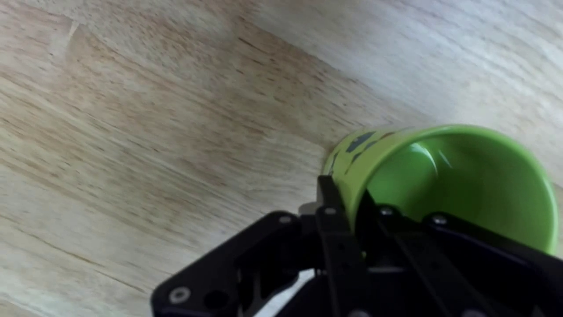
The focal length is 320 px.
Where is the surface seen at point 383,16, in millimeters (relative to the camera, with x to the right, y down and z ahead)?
(65, -93, 210)

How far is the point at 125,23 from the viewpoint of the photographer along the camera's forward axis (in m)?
0.21

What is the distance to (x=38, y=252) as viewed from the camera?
232mm

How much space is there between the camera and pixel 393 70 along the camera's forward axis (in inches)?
8.45

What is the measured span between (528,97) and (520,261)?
0.555 feet

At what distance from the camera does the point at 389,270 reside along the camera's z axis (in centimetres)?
9.7

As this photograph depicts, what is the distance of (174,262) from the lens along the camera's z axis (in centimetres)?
23.4

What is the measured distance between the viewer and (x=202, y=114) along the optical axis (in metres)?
0.22

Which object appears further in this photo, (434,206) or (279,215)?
(434,206)

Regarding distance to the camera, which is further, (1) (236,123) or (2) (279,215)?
(1) (236,123)

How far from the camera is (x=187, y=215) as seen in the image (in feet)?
0.75

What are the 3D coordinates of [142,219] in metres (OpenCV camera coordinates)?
(-0.099, 0.042, 0.229)

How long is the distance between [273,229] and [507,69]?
0.663 feet

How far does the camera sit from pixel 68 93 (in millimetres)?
216

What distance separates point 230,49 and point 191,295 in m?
0.17

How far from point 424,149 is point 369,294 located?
165 mm

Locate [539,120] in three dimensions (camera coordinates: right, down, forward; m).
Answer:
(0.175, -0.027, 0.220)

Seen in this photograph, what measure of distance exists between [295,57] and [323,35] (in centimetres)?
2.3

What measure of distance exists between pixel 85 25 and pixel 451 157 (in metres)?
0.25

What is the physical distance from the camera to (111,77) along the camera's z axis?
0.21 metres
